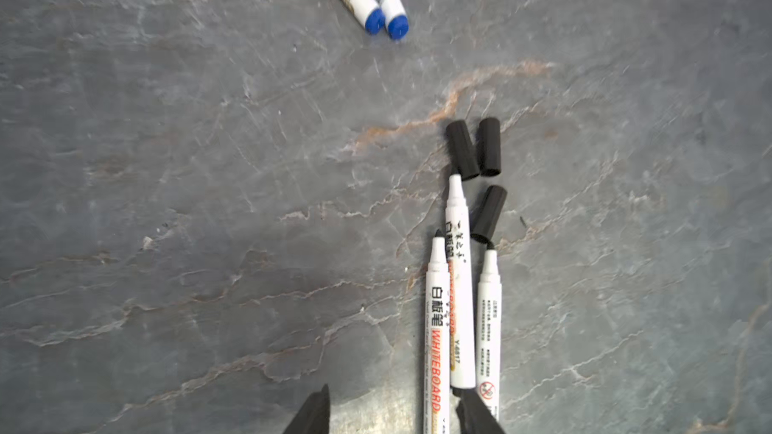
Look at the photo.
Prompt: distance left right from fingers to the blue cap near (x=374, y=23)? [metres] Answer in JSON. Positive means left.
Response: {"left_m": 0.005}

Prompt: How much farther forward along the gripper's pointing direction is the pen near (x=437, y=281) than the fingertips? [metres] Answer in JSON.
Response: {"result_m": 0.075}

Prompt: Follow the gripper's pointing line: does it get within 0.051 m of the pen near (x=437, y=281)? Answer in JSON.
Response: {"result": true}

Prompt: If I want the jaws centered on the blue cap near (x=374, y=23) vertically in the wrist view, how far up or down do I go? [metres] Answer in JSON. Use signs: + is down.
Response: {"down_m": -0.123}

